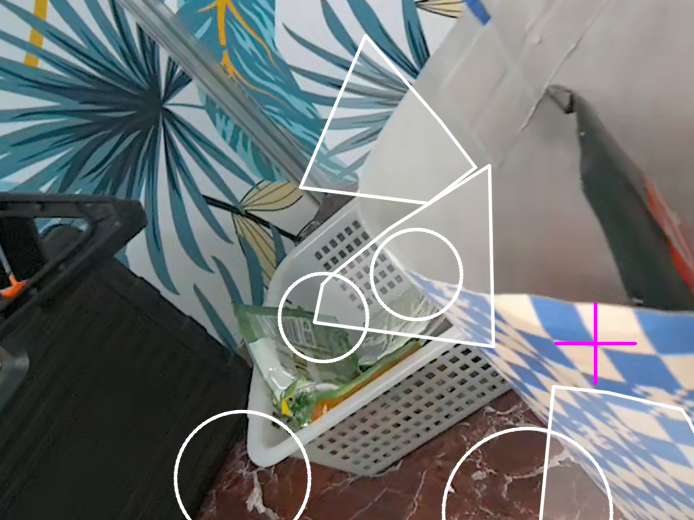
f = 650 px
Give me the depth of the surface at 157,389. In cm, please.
69.7 cm
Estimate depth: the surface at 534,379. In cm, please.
18.1 cm
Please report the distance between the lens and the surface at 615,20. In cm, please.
29.2 cm
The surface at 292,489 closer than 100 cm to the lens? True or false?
true
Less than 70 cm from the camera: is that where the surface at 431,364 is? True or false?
true
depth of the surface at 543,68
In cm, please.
27.8 cm
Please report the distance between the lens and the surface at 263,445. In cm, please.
50.6 cm
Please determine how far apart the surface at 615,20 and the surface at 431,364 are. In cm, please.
24.2 cm
